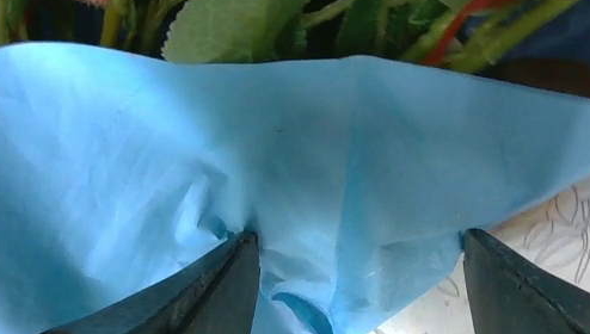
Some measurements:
Q: Which one is closer to the lens, the spot at pixel [188, 180] or the spot at pixel [167, 298], in this image?
A: the spot at pixel [167, 298]
Q: Identify whichever of the spot at pixel [425, 81] and the spot at pixel [524, 325] lies farther from the camera.
A: the spot at pixel [425, 81]
Q: How far into the scene is the spot at pixel [211, 38], counting from the camera (centimetres)?
A: approximately 13.4 centimetres
